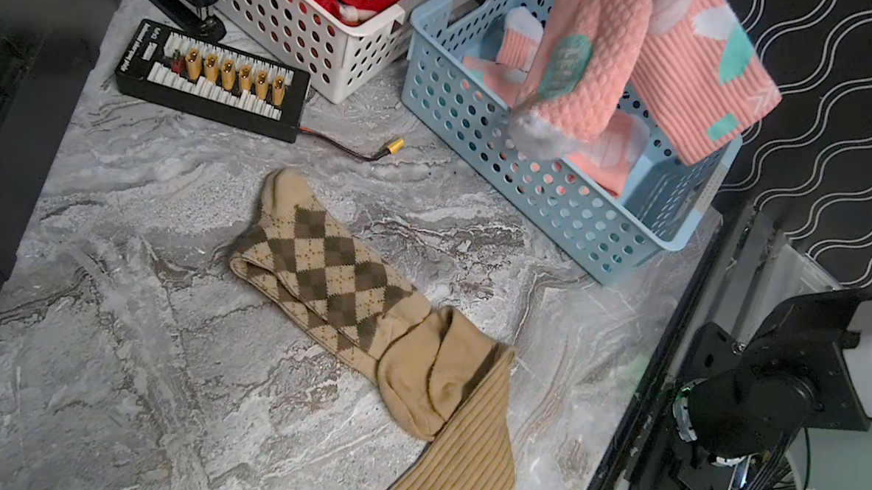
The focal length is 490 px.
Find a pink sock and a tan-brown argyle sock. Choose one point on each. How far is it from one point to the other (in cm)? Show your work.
Pink sock: pixel (595, 31), depth ~ 34.7 cm
Tan-brown argyle sock: pixel (438, 368), depth ~ 37.1 cm
Offset across the image ~ 25.0 cm
Depth offset = 37.1 - 34.7 = 2.4 cm
Distance = sqrt(offset across the image**2 + depth offset**2) = sqrt(25.0**2 + 2.4**2) = 25.1 cm
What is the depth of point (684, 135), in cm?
39.7
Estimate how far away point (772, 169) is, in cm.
55.4
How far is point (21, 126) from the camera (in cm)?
29.7
